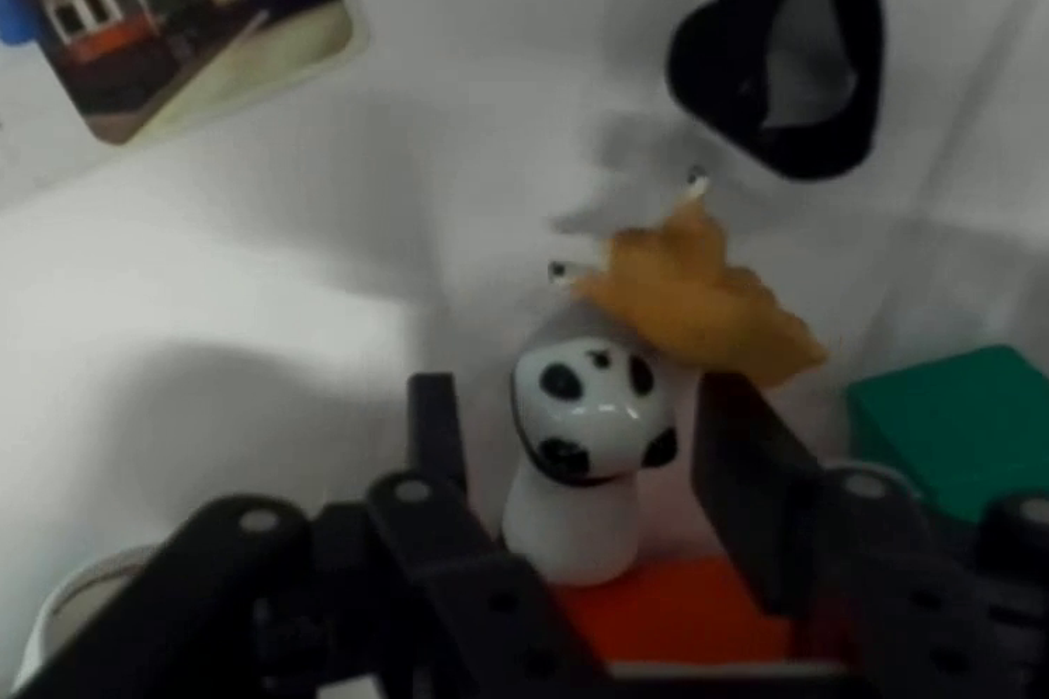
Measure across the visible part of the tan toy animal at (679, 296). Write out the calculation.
Actual span ≈ 3.1 cm
Edges: (625, 230), (746, 378)
Span in pixels = sqrt((746 - 625)^2 + (378 - 230)^2) = 191 px
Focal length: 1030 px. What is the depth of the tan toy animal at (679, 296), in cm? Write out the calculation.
Depth = focal length * actual span / span in pixels = 1030 * 3.1 / 191 = 16.7 cm
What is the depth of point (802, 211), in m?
0.17
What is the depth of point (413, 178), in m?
0.16
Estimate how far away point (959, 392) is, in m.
0.17
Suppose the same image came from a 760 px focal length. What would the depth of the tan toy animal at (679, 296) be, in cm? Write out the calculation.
Depth = focal length * actual span / span in pixels = 760 * 3.1 / 191 = 12.3 cm
